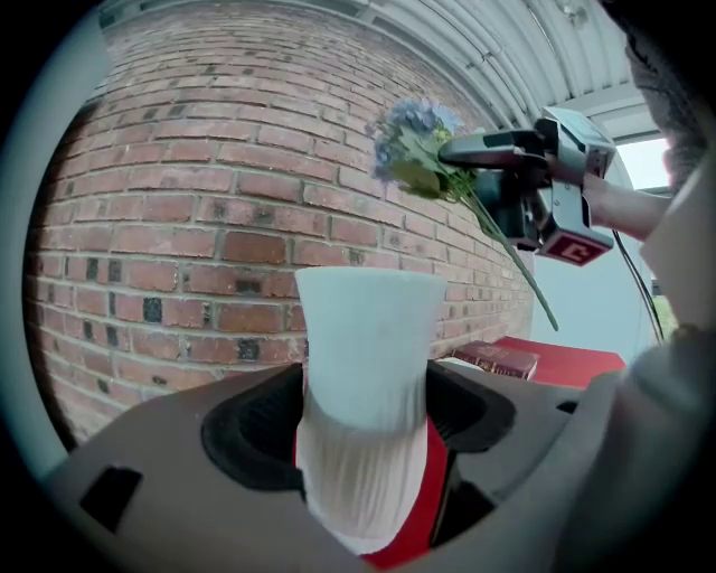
(1) How far from the camera would you say the dark red book located at 491,359 is? Round it.
Solution: About 14 inches
(2) The point at 292,354 and the white ribbed vase located at 369,381: which of them is farther from the lens?
Solution: The point at 292,354
(3) depth of the point at 441,229
Round it.
Solution: About 18 inches
(4) Camera-to-point at 374,234 range? Round it.
Solution: About 14 inches
(5) In terms of distance from the camera, does the point at 415,437 exceed the point at 220,245? Return a boolean.
Solution: False
